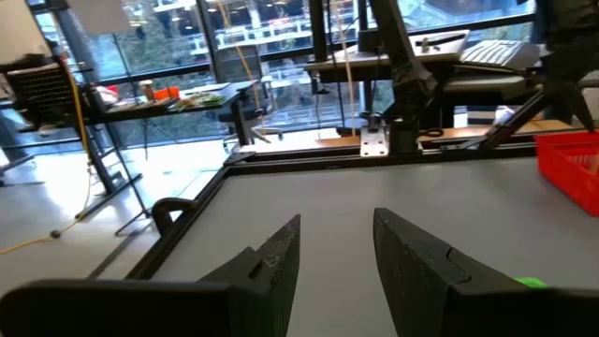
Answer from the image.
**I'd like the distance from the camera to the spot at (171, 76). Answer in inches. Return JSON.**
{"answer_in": 127}

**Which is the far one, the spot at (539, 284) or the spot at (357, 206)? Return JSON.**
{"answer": "spot at (357, 206)"}

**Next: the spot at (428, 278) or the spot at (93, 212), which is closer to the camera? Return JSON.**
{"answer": "spot at (428, 278)"}

